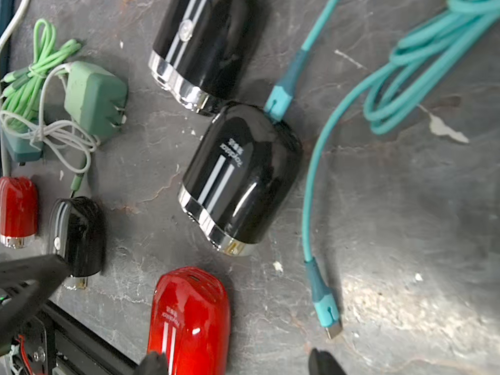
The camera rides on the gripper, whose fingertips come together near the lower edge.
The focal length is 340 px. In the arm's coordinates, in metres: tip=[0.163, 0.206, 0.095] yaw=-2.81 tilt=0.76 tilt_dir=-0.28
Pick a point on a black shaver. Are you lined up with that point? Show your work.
Black shaver: at (213, 22)
Going straight down, the gripper lands at: (351, 281)
Offset right in the image ≈ -0.060 m
Offset up in the image ≈ 0.118 m
Image right, in the arm's axes = (cos(yaw), sin(yaw)) = (cos(-2.81), sin(-2.81)) = (-0.946, -0.326)
Image up, in the arm's axes = (-sin(yaw), cos(yaw)) = (0.326, -0.946)
Move = offset right × image right + offset up × image up = -0.060 × (-0.946, -0.326) + 0.118 × (0.326, -0.946) = (0.095, -0.092) m
New position = tip + move = (0.163, 0.206) + (0.095, -0.092) = (0.258, 0.114) m
Length of the move = √(0.095² + (-0.092)²) = 0.132 m
Lined up (within 0.02 m)? 0.132 ≥ 0.02, so no
